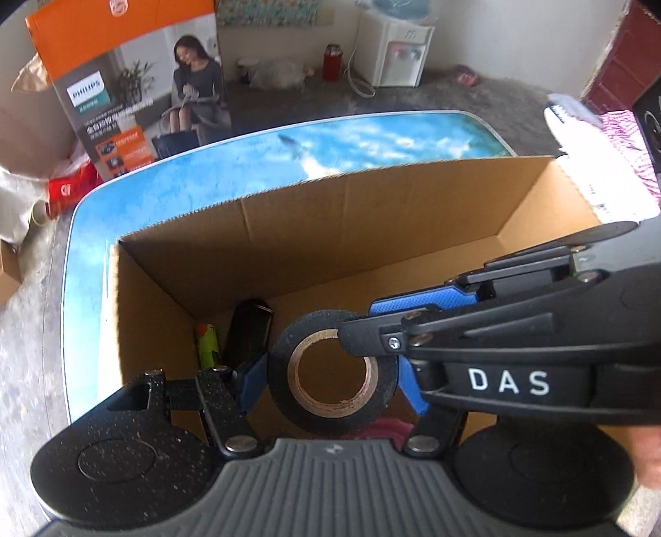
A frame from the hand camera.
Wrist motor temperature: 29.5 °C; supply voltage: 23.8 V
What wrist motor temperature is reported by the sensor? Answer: The reported wrist motor temperature is 29.5 °C.
What's the depth of the spot at [135, 74] in this frame? In centimetres, please. Just the number. Answer: 52.5
From the camera, how far is the spot located at [248, 330]? In centimetres, please. Just the number. Answer: 22.1
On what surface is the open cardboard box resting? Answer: On a blue tabletop.
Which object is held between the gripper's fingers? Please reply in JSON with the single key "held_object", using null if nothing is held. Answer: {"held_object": "roll of black tape"}
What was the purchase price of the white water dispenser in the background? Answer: The photo does not show what the water dispenser cost, so I cannot tell.
